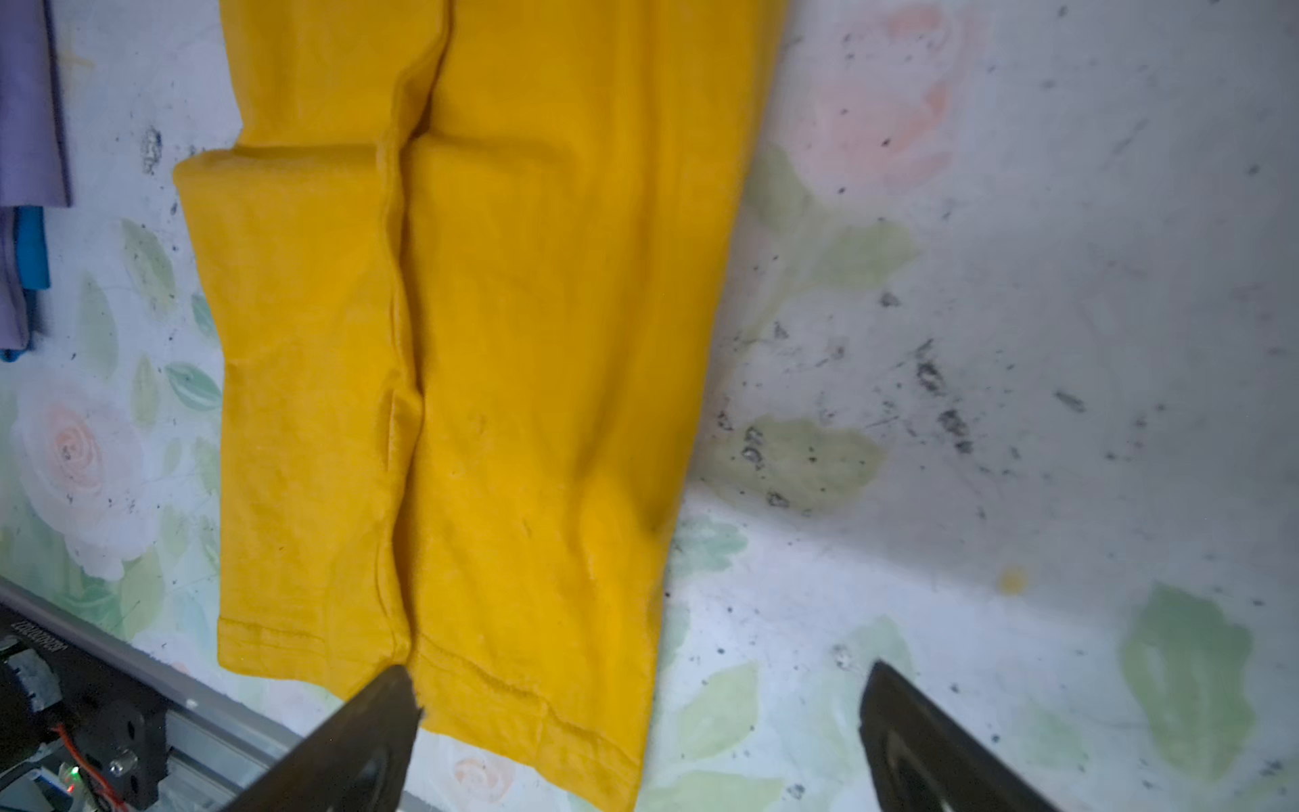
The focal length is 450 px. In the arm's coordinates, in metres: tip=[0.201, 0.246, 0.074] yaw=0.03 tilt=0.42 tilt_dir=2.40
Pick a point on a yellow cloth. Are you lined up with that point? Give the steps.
Yellow cloth: pixel (462, 241)
Spot straight below the gripper: (691, 552)
Error right in the image ≈ -0.072 m
Error up in the image ≈ 0.095 m
Image right, in the arm's axes = (cos(yaw), sin(yaw)) = (cos(0.03), sin(0.03)) = (1.000, 0.030)
Image up, in the arm's axes = (-sin(yaw), cos(yaw)) = (-0.030, 1.000)
Move = error right × image right + error up × image up = -0.072 × (1.000, 0.030) + 0.095 × (-0.030, 1.000) = (-0.075, 0.093) m
New position = tip + move = (0.201, 0.246) + (-0.075, 0.093) = (0.126, 0.339) m
Length of the move = √((-0.075)² + 0.093²) = 0.119 m
Lined up (within 0.02 m)? 0.119 ≥ 0.02, so no
